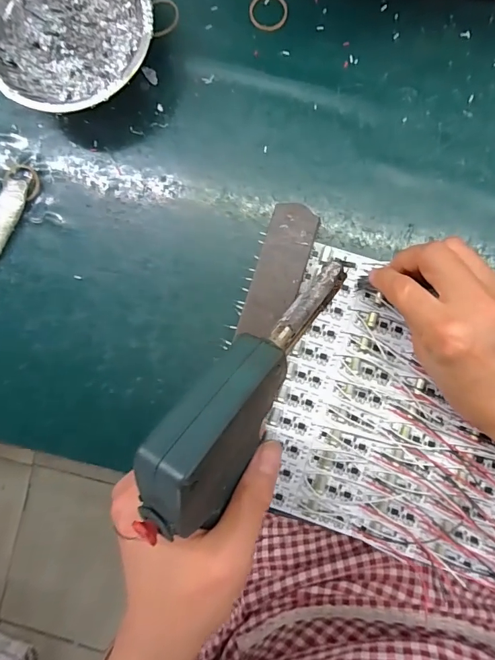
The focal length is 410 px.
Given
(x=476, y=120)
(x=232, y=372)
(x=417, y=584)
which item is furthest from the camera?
(x=417, y=584)

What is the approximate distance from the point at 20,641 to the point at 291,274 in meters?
1.39

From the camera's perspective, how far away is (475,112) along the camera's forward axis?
0.28 meters

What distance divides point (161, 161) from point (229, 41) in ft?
0.35

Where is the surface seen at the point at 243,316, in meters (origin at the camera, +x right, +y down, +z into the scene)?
(-0.002, -0.011, 0.293)

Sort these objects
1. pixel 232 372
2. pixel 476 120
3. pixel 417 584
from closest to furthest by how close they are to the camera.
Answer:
pixel 232 372 → pixel 476 120 → pixel 417 584

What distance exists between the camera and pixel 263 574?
0.39 meters

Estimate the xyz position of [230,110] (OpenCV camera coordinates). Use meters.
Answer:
(-0.013, -0.172, 0.304)

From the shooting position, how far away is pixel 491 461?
0.29 m

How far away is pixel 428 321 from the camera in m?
0.22

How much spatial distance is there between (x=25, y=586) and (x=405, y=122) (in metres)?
1.43

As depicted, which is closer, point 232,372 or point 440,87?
point 232,372

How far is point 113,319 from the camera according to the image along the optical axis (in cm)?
32.5

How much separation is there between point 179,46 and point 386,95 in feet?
0.55

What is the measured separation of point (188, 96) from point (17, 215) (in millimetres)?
164

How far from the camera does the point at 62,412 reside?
0.34 meters

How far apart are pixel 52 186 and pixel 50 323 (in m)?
0.11

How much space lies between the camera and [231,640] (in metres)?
0.38

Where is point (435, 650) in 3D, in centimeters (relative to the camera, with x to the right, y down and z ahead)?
(11.2, 18.9, 25.2)

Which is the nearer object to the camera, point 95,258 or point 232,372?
point 232,372

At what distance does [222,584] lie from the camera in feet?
0.65

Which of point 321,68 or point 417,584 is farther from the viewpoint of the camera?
point 417,584

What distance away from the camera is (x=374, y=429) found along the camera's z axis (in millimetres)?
294
